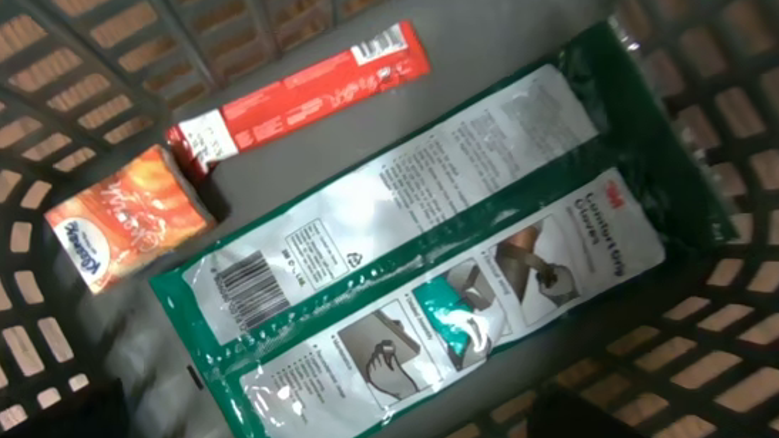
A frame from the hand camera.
| the basket at <298, 150> lateral side | left |
| the green packet at <443, 258> sideways correction (millimetres) | right by 63 |
| gripper advance to level with the basket at <298, 150> (millimetres) | 197 |
| depth to the green packet at <443, 258> (millimetres) | 256 |
